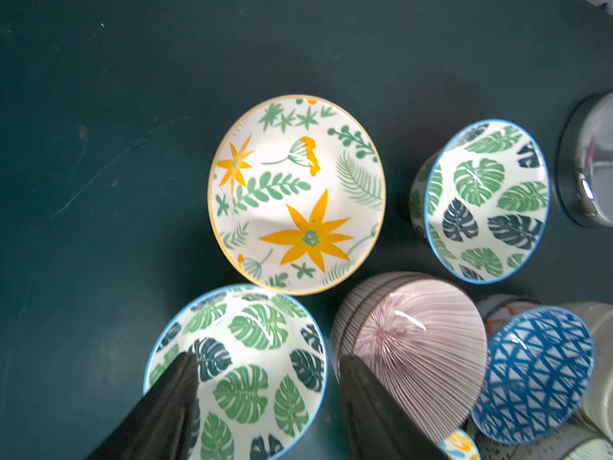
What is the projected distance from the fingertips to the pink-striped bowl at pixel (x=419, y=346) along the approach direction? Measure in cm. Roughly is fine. Estimated 9 centimeters.
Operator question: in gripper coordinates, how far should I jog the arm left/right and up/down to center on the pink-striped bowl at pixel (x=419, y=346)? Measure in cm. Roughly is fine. It's 13 centimeters right and 10 centimeters down in the gripper's frame.
